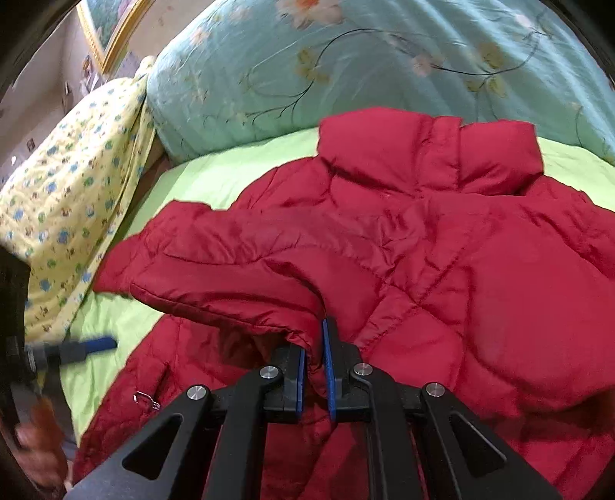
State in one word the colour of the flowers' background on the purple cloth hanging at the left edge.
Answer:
Yellow
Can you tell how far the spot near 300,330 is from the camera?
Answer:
0.096 metres
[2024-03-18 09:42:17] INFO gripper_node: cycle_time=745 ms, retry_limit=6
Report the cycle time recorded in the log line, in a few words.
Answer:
745 ms
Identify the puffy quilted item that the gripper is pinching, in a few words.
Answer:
A red padded jacket
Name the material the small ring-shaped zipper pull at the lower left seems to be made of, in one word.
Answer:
Metal
